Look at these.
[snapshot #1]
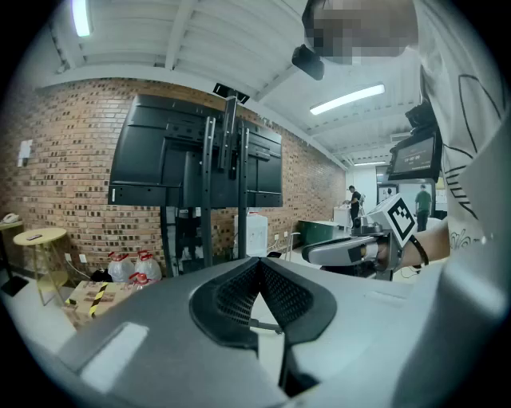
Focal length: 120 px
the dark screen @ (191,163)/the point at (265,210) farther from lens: the point at (265,210)
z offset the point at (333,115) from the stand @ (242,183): 122.5 cm
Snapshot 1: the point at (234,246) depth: 151.0 cm
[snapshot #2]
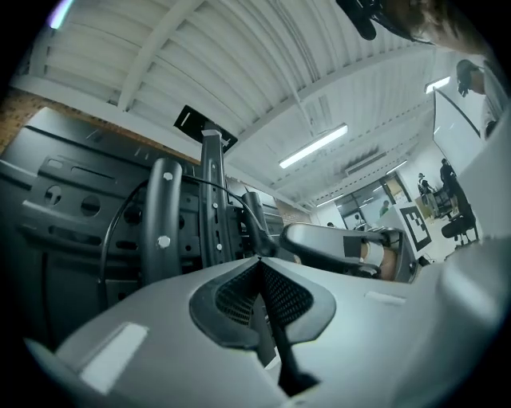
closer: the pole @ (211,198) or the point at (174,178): the point at (174,178)
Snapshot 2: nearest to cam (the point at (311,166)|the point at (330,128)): the point at (330,128)
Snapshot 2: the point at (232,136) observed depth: 47.3 cm
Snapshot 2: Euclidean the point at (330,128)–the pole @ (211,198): 231.5 cm
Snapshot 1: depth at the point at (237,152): 68.9 cm
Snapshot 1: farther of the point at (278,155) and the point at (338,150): the point at (338,150)
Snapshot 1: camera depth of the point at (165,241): 74.2 cm
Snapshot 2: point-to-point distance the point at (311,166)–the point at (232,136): 244.0 cm
